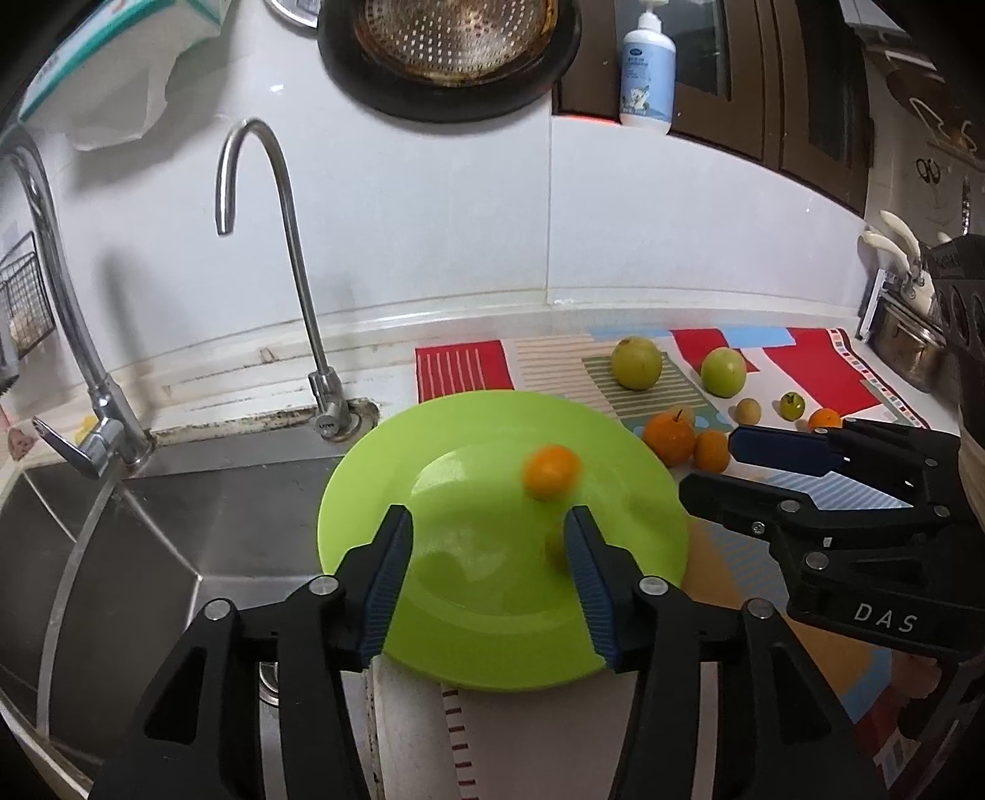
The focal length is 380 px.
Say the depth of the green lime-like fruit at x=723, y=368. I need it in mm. around 309 millimetres
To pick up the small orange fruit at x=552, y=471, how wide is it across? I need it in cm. around 4 centimetres
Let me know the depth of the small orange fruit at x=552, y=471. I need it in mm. around 225 millimetres
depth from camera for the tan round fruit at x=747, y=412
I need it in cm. around 28 centimetres
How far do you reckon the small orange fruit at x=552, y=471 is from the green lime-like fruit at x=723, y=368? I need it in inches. around 9 inches
